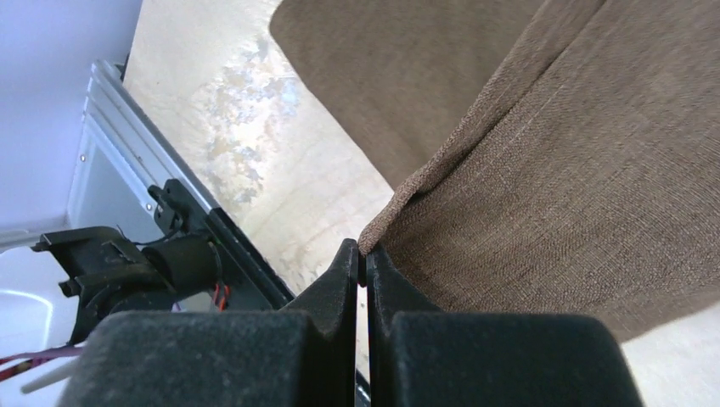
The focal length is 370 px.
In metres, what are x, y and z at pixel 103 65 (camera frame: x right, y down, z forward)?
(-0.336, -0.184, 0.464)

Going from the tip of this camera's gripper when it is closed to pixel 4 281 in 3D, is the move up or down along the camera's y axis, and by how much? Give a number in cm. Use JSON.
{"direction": "down", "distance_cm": 3.2}

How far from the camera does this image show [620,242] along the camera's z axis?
0.655 feet

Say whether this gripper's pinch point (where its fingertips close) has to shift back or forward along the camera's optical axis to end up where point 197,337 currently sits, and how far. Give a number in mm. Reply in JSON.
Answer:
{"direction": "back", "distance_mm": 117}

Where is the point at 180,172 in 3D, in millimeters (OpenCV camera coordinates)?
(-210, -42, 413)

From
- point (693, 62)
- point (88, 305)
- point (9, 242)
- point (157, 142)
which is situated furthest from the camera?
point (9, 242)

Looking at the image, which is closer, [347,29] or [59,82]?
[347,29]

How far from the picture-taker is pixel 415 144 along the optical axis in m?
0.263

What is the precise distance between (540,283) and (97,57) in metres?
0.555

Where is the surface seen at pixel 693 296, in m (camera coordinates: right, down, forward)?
(0.172, 0.046, 0.192)

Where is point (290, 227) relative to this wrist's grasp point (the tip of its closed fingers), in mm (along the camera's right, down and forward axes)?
(-70, 2, 196)

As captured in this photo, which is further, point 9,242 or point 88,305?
point 9,242

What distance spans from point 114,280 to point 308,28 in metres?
0.246

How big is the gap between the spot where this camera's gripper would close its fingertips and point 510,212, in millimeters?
113

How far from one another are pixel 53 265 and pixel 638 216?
1.258ft

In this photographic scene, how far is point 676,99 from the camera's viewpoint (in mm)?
183

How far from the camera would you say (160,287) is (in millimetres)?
322

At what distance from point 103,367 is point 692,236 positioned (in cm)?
24.3

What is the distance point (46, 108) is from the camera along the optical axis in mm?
459

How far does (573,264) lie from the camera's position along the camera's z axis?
8.26 inches

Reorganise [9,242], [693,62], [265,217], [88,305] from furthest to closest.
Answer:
[9,242] > [265,217] > [88,305] > [693,62]

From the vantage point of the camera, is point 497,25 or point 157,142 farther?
point 157,142

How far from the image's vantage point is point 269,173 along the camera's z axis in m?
0.346

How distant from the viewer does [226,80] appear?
35.3 centimetres

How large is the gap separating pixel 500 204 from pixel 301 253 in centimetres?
19.3

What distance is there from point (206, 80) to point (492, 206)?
30.5cm

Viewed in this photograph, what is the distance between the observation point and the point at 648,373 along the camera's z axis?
8.49 inches
